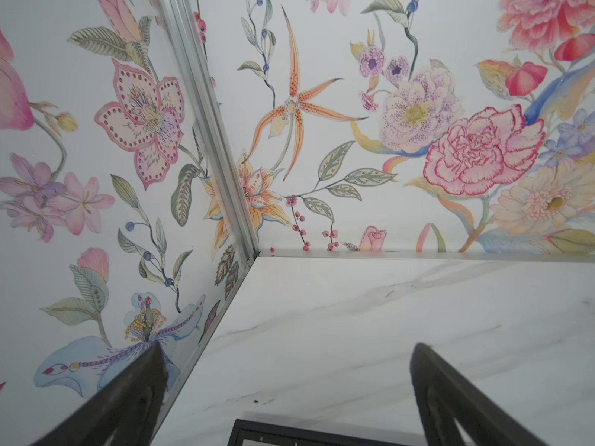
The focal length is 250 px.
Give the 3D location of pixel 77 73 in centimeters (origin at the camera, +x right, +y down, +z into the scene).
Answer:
(-24.6, -15.7, 26.6)

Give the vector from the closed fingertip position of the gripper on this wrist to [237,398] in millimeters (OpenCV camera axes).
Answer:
(-71, 154, 217)

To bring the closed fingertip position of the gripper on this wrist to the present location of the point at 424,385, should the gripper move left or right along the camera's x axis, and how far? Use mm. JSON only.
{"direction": "right", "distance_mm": 48}

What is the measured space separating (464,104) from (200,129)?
43.6cm

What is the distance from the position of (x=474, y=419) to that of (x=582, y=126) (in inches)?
19.52

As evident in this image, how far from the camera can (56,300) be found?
252mm

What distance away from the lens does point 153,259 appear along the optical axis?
0.364m

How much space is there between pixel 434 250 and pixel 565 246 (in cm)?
19.3

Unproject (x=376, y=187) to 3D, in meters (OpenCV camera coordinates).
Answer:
(0.146, -0.062, 0.472)

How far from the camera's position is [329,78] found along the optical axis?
40.1 centimetres

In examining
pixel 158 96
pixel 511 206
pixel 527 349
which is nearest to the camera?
pixel 527 349

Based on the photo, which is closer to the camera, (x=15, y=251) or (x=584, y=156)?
(x=15, y=251)

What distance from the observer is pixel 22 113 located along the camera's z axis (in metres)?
0.224

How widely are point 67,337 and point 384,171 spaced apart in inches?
19.26

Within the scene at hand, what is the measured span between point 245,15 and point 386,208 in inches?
15.26

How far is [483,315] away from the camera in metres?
0.349

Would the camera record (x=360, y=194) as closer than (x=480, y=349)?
No

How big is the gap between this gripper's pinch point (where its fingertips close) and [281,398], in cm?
25.7

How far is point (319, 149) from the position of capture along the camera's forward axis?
0.461m

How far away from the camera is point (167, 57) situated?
38.3cm

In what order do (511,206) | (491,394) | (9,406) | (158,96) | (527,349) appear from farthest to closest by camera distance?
(511,206)
(158,96)
(527,349)
(491,394)
(9,406)

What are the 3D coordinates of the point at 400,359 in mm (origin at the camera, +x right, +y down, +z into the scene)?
(127, 158, 320)

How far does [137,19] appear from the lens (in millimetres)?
335

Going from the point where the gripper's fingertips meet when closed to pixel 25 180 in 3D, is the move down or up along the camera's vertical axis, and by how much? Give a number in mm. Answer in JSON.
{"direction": "up", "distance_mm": 87}

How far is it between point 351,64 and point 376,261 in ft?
1.035

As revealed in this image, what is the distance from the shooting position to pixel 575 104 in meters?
0.354

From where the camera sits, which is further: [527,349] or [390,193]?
[390,193]
